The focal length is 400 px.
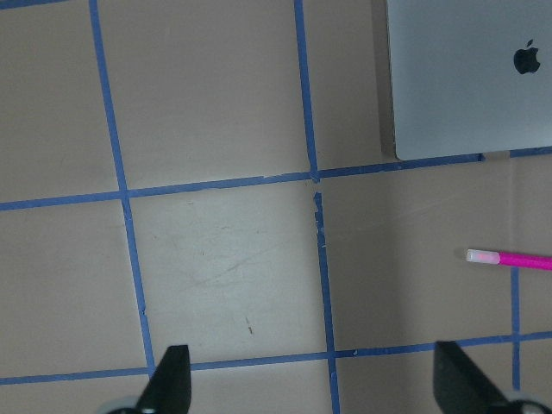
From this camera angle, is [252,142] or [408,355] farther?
[408,355]

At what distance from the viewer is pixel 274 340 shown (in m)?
0.533

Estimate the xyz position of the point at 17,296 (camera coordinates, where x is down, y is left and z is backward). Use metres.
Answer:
(0.117, 0.348, -0.532)

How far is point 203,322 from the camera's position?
0.532 metres

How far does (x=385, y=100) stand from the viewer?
483mm

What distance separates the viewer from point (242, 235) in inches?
20.19

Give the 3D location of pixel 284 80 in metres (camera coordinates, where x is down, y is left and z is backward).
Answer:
(-0.155, -0.007, -0.483)

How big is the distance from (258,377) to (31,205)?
1.223 feet

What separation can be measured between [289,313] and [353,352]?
10.0 centimetres

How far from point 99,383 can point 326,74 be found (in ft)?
1.667

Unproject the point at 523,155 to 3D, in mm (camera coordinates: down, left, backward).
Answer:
(-65, -299, -488)

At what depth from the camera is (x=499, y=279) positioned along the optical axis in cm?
51.1

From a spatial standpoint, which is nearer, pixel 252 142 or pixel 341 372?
pixel 252 142

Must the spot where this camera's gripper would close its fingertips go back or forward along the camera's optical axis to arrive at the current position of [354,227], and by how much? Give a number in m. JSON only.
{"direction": "forward", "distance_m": 0.347}

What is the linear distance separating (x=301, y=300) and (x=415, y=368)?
17.9 cm

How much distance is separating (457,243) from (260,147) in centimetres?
27.7

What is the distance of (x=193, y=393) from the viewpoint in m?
0.548

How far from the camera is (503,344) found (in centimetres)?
52.4

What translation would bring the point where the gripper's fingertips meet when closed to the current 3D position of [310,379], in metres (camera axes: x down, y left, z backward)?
(0.173, -0.030, -0.380)

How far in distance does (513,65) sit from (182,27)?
0.392 metres

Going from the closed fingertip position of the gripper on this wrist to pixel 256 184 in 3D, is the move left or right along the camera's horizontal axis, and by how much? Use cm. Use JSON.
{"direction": "left", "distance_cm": 4.0}

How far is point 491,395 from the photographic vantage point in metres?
0.110

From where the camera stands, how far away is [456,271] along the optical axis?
512 mm

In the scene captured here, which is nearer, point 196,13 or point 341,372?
point 196,13

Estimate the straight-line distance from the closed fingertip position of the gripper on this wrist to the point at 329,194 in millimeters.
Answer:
354
